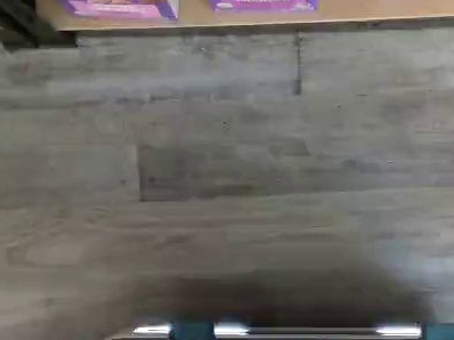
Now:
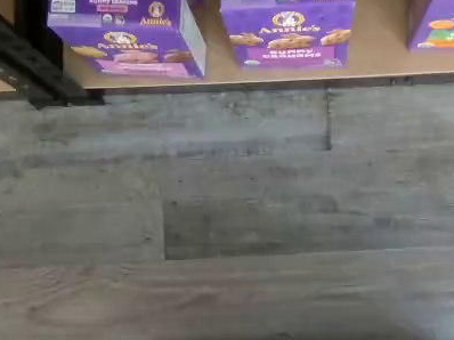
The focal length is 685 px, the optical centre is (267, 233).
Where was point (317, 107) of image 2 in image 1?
[289, 52]
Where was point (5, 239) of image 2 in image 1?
out of view
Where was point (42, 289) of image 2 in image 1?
[20, 230]
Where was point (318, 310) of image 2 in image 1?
[289, 250]
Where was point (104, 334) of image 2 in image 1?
[81, 274]
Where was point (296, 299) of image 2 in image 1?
[267, 239]
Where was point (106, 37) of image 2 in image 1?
out of view
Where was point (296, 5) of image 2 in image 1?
out of view
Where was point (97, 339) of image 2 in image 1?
[75, 278]
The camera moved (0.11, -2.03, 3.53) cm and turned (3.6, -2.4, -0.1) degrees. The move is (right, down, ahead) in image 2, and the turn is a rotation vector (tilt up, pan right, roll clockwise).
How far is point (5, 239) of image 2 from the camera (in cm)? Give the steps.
In image 1: out of view, so can't triangulate
Estimated depth ≈ 98.5 cm
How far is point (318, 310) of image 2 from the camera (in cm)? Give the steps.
In image 1: (289, 250)
Lens distortion: small
Without the rotation = (289, 250) rotated by (-3.6, 2.4, 0.1) degrees = (318, 293)
Shift in y = 293 − 310 = -17 px
Pixels from centre = 293 − 233 = 60 px
Depth = (focal length × move down − pixels from centre × move ahead) / shift = (685 × (-2.03) − 60 × 3.53) / (-17) = (-1390.55 − 211.8) / (-17) = -1602.35 / (-17) = 94.3 cm
